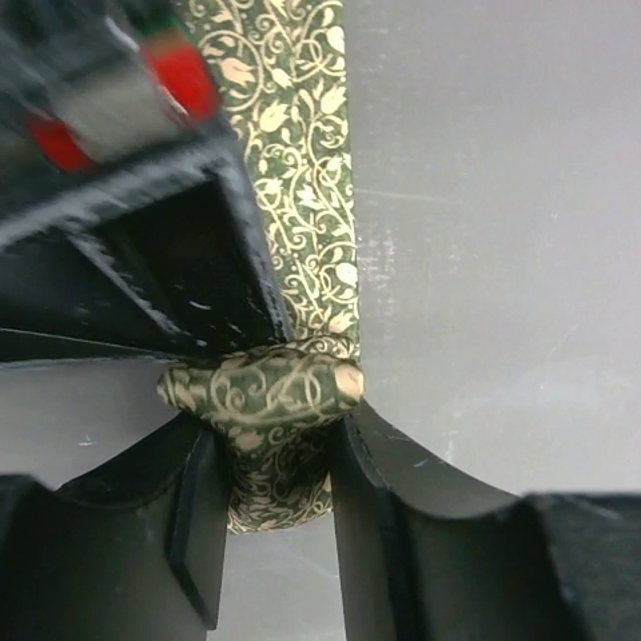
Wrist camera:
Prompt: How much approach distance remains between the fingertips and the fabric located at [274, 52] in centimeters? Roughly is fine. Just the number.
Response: 6

